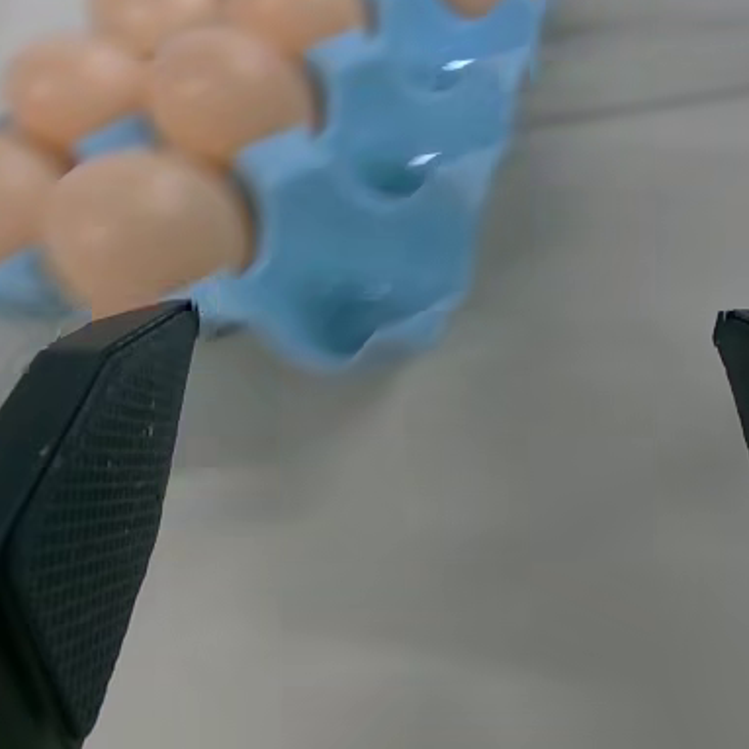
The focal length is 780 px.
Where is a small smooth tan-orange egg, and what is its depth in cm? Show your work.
Location: (141, 221)
Endpoints: (45, 259), (233, 189)
Size in pixels = √((233 − 45)² + (259 − 189)²) = 201 px
Actual size ≈ 4.3 cm
Depth = focal length × actual size ÷ size in pixels = 780 × 4.3 ÷ 201 = 16.7 cm
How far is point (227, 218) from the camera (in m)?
0.168
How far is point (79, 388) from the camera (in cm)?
7.0
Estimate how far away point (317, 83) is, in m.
0.207
